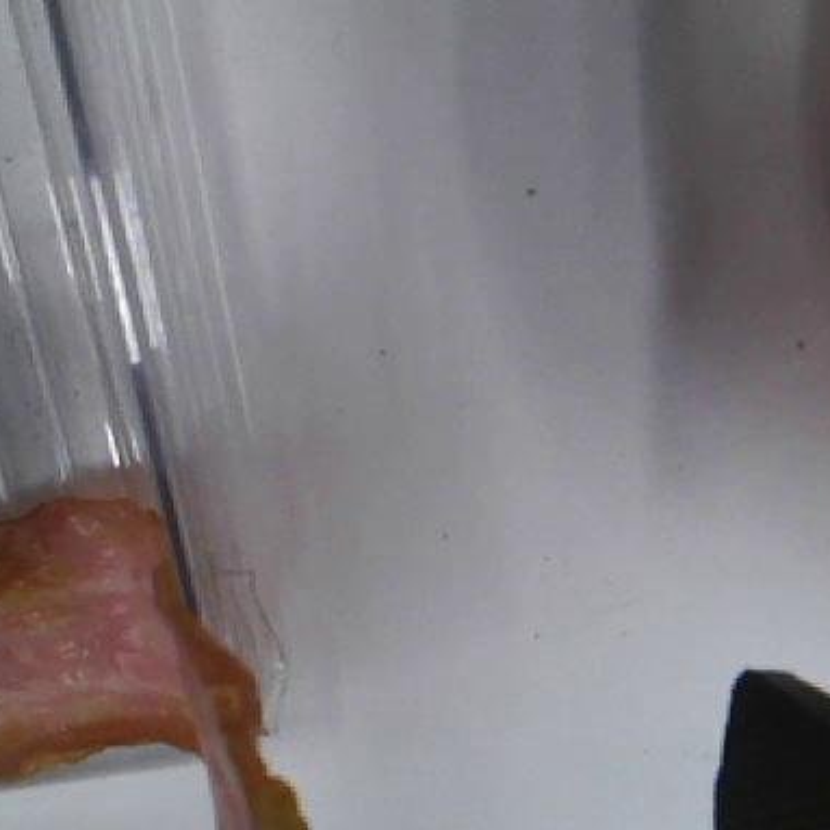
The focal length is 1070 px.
How far does the TCP still need to travel forward to reach the level of the bacon?
A) 3 cm
B) 5 cm
B) 5 cm
Which way must you shift to be aligned with the bacon: left or right?
A) left
B) right
A) left
